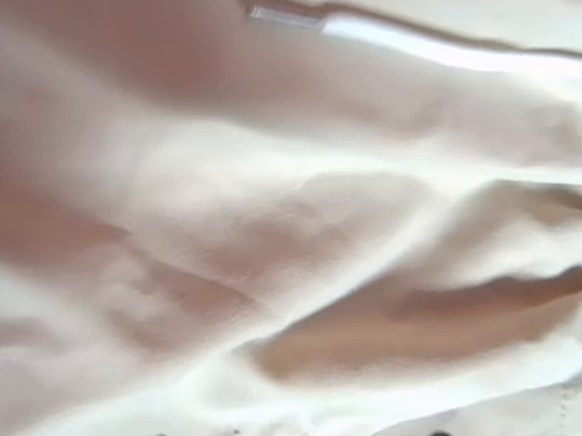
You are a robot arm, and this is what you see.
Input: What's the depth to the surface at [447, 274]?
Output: 17.7 cm
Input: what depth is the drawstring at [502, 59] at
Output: 13.9 cm
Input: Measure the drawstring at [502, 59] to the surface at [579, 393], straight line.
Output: 14.4 cm
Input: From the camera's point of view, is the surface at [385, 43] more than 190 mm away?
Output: no
